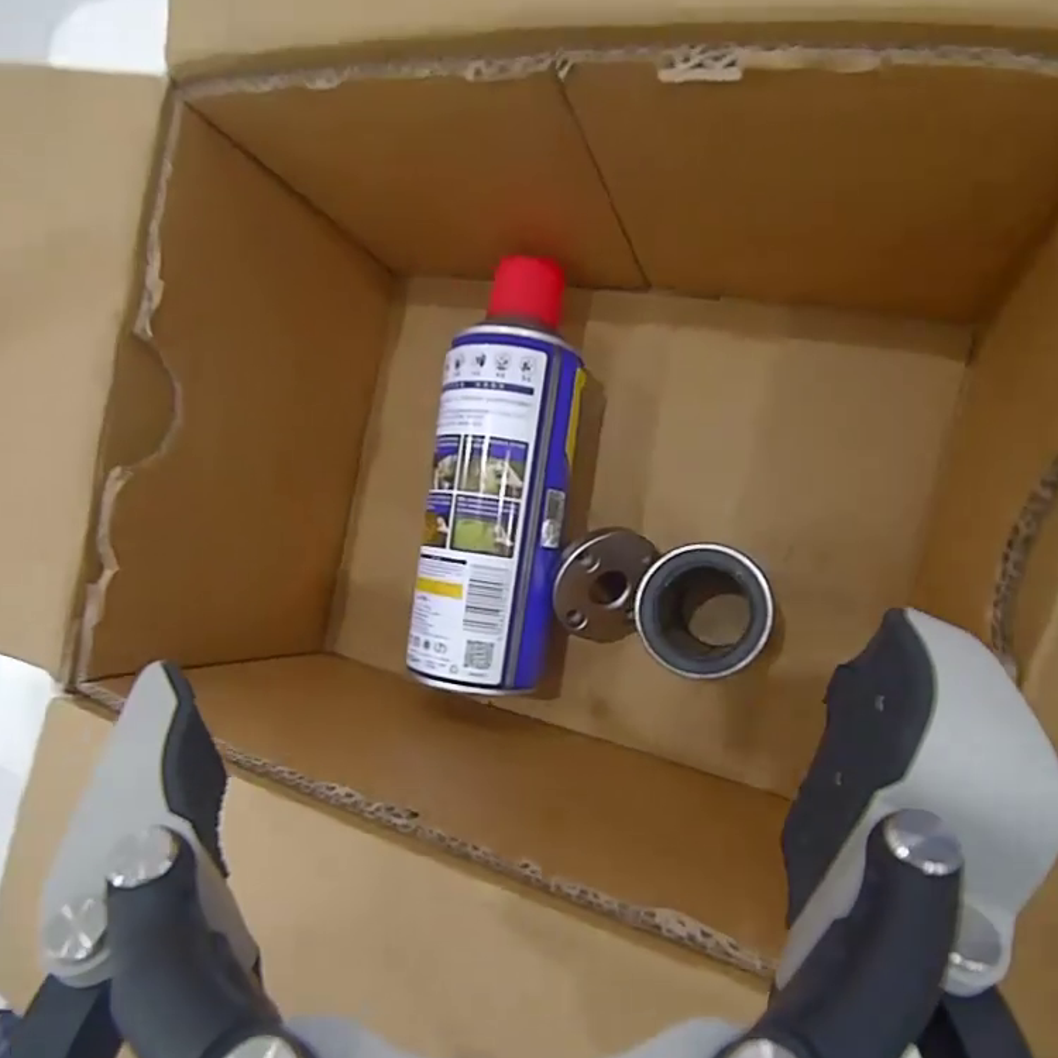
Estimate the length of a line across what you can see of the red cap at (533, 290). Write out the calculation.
Real size ≈ 3.1 cm
Opposite edges: (493, 282), (562, 297)
Size in the image = √((562 − 493)² + (297 − 282)²) = 71 px
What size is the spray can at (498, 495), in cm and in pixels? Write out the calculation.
Real size ≈ 19.4 cm
Opposite edges: (474, 693), (528, 257)
Size in the image = √((528 − 474)² + (693 − 257)²) = 439 px
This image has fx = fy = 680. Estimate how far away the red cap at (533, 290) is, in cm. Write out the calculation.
Distance from the camera = focal length × real size / size in the image = 680 × 3.1 / 71 = 29.7 cm
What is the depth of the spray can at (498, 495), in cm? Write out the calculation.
Distance from the camera = focal length × real size / size in the image = 680 × 19.4 / 439 = 30.1 cm
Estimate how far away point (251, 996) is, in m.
0.068
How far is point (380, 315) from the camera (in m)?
0.362
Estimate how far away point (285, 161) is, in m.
0.266
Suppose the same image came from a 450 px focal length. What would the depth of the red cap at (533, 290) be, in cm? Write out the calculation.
Distance from the camera = focal length × real size / size in the image = 450 × 3.1 / 71 = 19.6 cm
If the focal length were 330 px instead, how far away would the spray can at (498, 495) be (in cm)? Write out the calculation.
Distance from the camera = focal length × real size / size in the image = 330 × 19.4 / 439 = 14.6 cm
